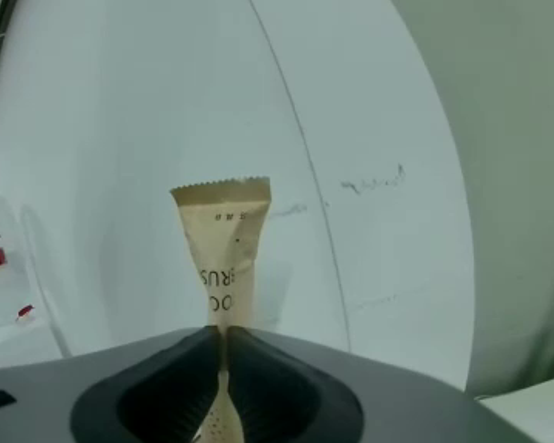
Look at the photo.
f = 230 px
* **closer: the toothbrush located at x=226, y=253 or point x=222, y=90:** the toothbrush located at x=226, y=253
* **point x=341, y=261 camera distance:** 17.1 centimetres
* **camera range to point x=155, y=365:** 6.7 centimetres
* **more remote of point x=235, y=219 and point x=351, y=91:** point x=351, y=91
